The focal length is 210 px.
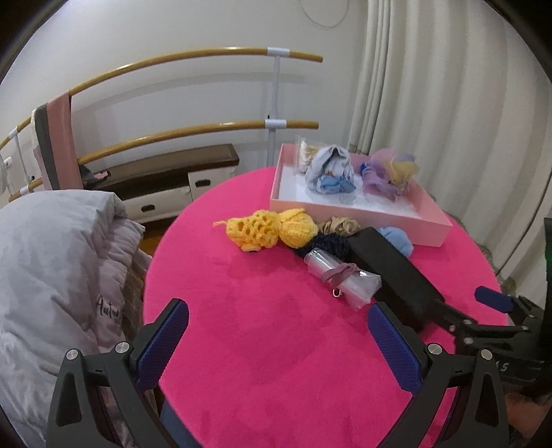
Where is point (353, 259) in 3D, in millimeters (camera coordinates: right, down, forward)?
(101, 27, 252)

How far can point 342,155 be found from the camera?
1.166 ft

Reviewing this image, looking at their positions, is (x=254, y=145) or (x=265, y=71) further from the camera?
(x=254, y=145)

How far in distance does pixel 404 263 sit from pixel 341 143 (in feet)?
6.03

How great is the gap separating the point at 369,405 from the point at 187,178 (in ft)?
4.69

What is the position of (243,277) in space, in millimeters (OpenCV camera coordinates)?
(-35, 49, 260)

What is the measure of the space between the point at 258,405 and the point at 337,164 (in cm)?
36.5

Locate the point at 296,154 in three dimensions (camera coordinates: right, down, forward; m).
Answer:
(0.054, -0.185, 0.453)

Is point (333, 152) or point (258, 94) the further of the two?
point (258, 94)

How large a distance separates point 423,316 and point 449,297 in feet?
0.45

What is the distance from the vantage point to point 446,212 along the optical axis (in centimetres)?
85.7

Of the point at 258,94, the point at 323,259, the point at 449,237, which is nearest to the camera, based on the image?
the point at 323,259

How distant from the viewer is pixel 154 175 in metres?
1.15

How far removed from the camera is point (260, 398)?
6.19 inches

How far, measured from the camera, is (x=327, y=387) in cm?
16.5

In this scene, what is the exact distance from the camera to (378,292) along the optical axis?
22.2 cm

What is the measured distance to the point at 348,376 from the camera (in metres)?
0.17

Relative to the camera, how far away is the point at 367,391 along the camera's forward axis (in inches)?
6.23

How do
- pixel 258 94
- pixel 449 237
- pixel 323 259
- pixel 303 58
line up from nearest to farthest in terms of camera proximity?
pixel 323 259
pixel 449 237
pixel 303 58
pixel 258 94

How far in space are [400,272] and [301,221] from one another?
142mm

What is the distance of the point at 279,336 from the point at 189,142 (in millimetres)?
1558

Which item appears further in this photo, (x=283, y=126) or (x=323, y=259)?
(x=283, y=126)

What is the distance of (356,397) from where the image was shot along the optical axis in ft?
0.51
